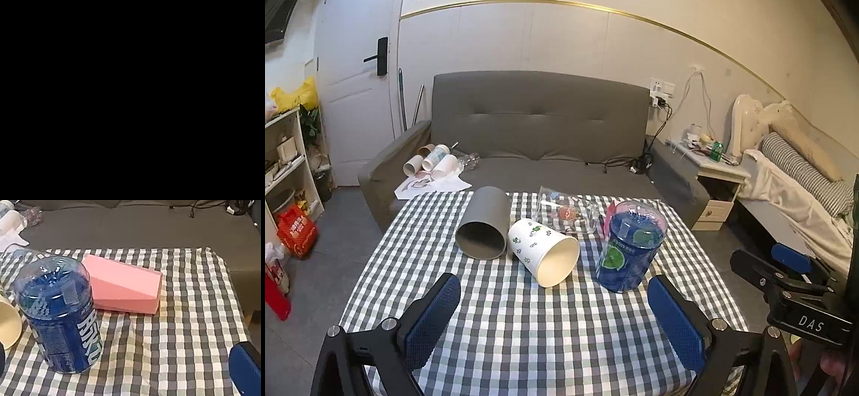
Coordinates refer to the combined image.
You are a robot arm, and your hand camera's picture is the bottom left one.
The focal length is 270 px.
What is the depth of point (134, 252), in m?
0.449
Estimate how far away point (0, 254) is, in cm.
49.1
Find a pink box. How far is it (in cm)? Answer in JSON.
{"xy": [125, 289], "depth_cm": 30.8}
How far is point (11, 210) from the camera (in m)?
1.091
